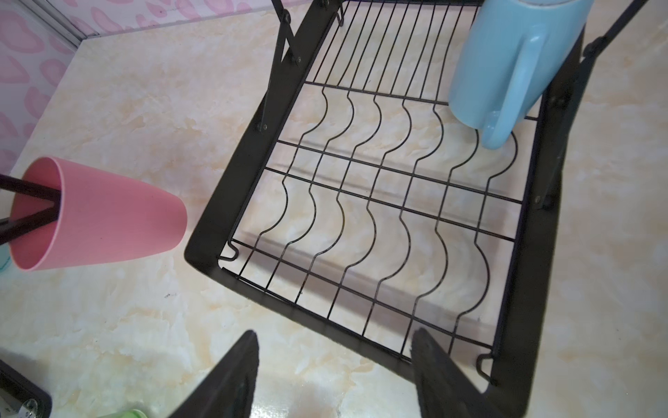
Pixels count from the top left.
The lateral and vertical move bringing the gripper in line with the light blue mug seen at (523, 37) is 0.136 metres to the right and 0.117 metres up.
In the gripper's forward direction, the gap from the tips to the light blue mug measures 0.140 metres.
